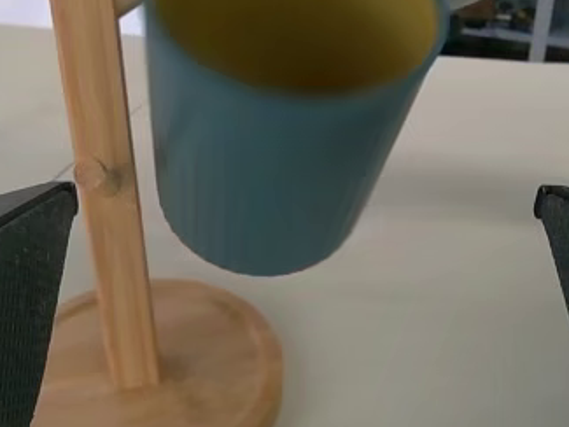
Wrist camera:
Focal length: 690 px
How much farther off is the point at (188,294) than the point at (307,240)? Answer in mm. Approximately 129 millimetres.
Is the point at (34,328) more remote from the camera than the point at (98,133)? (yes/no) No
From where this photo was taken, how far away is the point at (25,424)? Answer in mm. Looks like 81 millimetres.
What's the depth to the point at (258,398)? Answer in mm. That's 295 millimetres.
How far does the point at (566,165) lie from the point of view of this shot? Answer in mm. It's about 491 millimetres away.
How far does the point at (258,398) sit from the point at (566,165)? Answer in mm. Around 306 millimetres.
